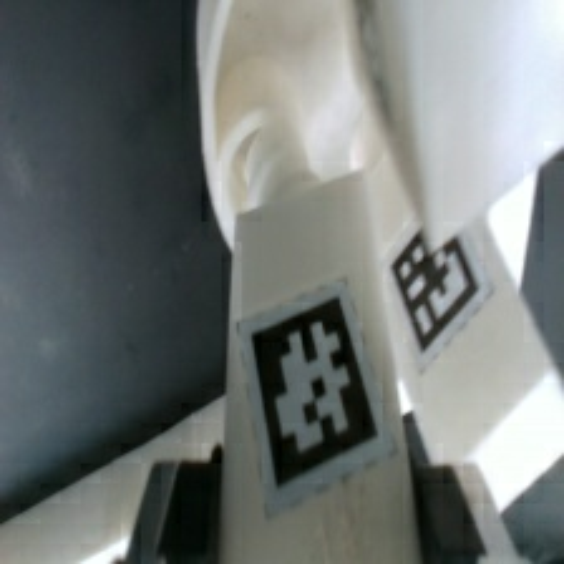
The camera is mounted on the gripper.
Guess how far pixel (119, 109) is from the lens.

~15.1 centimetres.

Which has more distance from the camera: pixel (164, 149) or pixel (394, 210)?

Pixel (164, 149).

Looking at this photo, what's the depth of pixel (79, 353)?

~19.7 centimetres.

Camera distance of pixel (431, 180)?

~7.0 centimetres.

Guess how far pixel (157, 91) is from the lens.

~15.1 centimetres.

